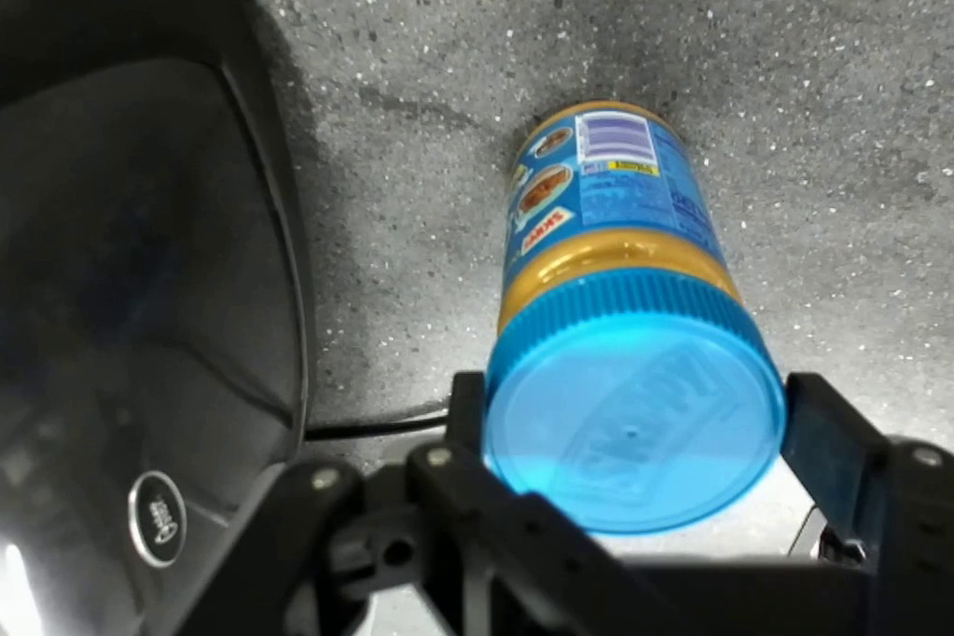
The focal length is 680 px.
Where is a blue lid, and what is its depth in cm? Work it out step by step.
Pixel: (636, 431)
Edges: (629, 533), (643, 269)
Apparent size = √((643 - 629)² + (533 - 269)²) = 264 px
True size ≈ 6.7 cm
Distance from the camera = focal length · true size / apparent size = 680 · 6.7 / 264 = 17.3 cm
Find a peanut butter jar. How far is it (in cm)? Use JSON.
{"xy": [621, 198], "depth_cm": 20.0}
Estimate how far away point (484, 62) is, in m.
0.255
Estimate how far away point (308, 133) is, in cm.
27.6
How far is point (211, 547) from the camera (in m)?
0.238
